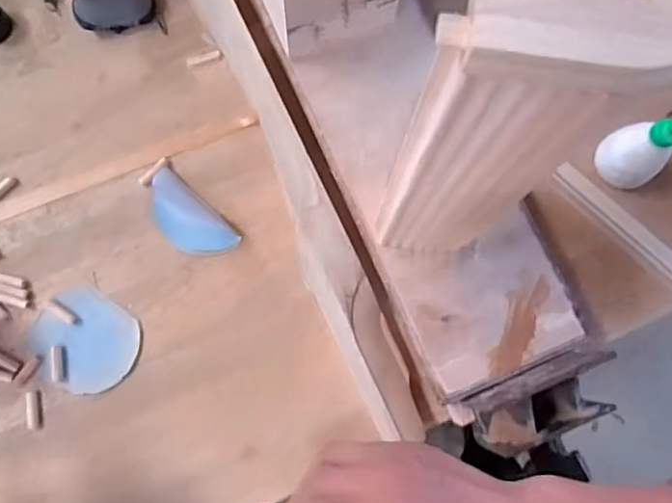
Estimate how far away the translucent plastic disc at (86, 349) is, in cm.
61.3
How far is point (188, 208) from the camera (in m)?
0.602
